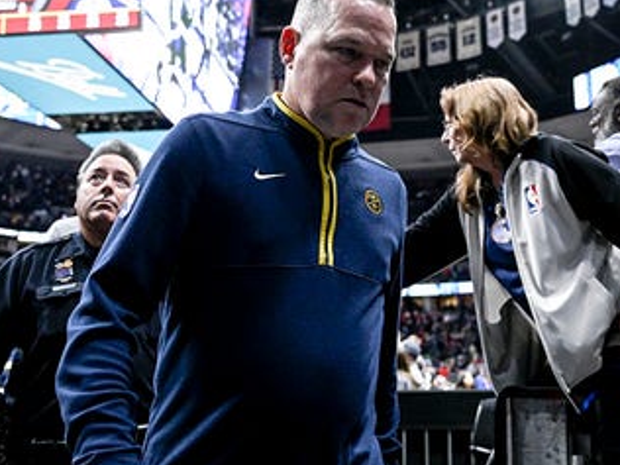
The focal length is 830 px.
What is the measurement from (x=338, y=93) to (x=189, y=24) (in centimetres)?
863

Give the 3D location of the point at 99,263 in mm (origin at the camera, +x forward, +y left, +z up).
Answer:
(1411, 350, -52)

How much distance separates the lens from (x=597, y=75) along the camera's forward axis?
70.6 feet

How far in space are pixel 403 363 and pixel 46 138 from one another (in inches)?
933

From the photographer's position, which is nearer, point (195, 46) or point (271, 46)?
point (195, 46)

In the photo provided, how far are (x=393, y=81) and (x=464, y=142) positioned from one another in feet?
84.6

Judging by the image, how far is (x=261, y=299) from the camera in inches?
56.5

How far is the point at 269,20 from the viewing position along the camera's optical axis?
78.5 ft

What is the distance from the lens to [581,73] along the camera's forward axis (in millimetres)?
23395

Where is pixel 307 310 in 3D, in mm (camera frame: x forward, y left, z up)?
(1445, 4, -137)

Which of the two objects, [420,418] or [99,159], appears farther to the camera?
[420,418]

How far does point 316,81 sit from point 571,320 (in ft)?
3.88

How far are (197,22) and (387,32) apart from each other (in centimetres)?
880

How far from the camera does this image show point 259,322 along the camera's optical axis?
1.42m

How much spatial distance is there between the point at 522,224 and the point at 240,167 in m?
1.28

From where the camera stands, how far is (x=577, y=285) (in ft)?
7.85

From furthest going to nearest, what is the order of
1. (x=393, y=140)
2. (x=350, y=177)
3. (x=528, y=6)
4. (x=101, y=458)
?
1. (x=393, y=140)
2. (x=528, y=6)
3. (x=350, y=177)
4. (x=101, y=458)

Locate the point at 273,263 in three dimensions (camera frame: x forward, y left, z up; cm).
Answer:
(146, 6, -5)

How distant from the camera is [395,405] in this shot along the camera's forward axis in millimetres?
1839

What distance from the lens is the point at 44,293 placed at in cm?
247

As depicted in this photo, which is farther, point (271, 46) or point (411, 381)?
point (271, 46)

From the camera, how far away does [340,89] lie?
159 centimetres

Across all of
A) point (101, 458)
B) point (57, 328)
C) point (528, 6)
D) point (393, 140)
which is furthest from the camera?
point (393, 140)
